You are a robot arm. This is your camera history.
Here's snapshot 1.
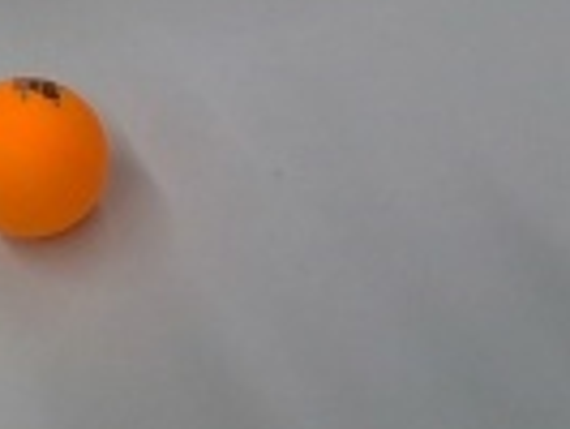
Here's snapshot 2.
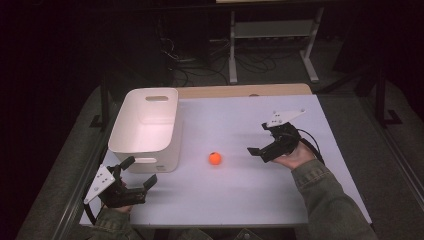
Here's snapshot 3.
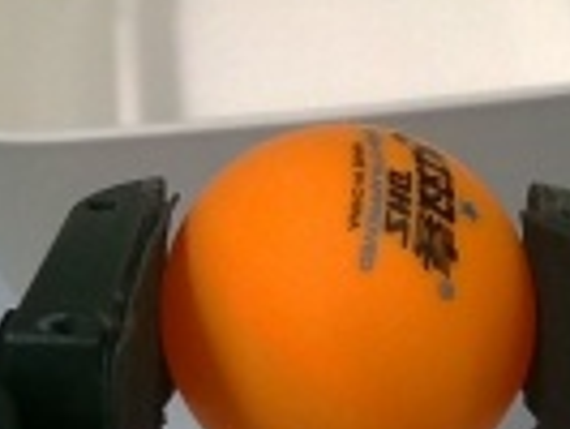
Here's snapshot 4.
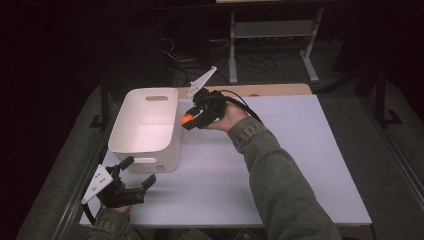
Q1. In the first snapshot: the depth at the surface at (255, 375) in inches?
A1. 8.9 in

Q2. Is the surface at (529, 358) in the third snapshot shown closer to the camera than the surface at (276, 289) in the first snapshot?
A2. Yes

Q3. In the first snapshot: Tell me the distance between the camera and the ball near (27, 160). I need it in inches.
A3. 8.5 in

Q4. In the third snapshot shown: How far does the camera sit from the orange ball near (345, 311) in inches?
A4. 2.8 in

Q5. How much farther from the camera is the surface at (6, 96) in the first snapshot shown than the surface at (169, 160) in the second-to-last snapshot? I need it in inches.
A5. 2.4 in

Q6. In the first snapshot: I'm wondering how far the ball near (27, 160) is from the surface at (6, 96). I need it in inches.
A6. 0.7 in

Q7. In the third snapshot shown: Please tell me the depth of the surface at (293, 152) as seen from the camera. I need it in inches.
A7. 3.3 in

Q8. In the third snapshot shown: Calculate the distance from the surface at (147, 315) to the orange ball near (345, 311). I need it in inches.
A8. 0.7 in

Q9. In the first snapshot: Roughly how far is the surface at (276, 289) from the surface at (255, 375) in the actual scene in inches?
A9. 1.0 in

